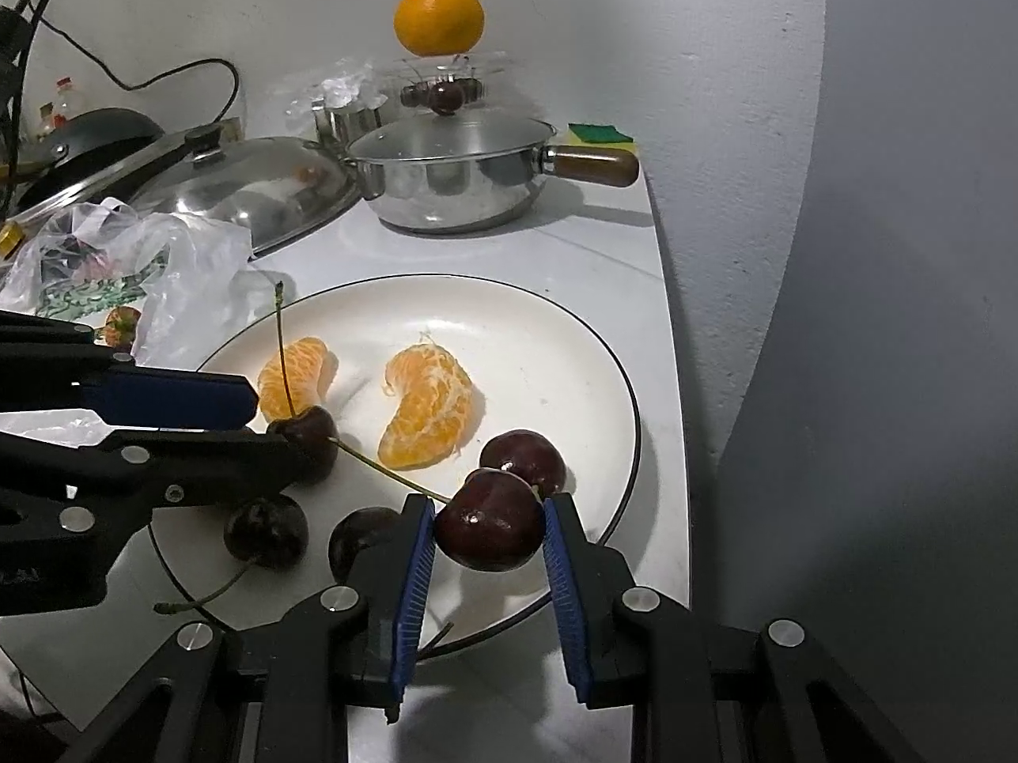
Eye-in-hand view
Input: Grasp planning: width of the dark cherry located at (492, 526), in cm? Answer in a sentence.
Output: The dark cherry located at (492, 526) has a width of 2.4 cm.
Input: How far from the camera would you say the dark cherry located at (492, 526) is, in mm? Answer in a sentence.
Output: The distance from the camera to the dark cherry located at (492, 526) is 110 mm.
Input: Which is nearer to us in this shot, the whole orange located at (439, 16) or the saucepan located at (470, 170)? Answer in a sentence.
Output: Of the two, the whole orange located at (439, 16) and the saucepan located at (470, 170), the one nearest the camera is the saucepan.
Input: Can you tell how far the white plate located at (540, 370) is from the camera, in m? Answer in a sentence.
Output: The distance between the lens and the white plate located at (540, 370) is 0.210 m.
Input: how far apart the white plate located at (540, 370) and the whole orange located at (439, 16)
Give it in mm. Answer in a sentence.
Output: From the white plate located at (540, 370) to the whole orange located at (439, 16) it is 396 mm.
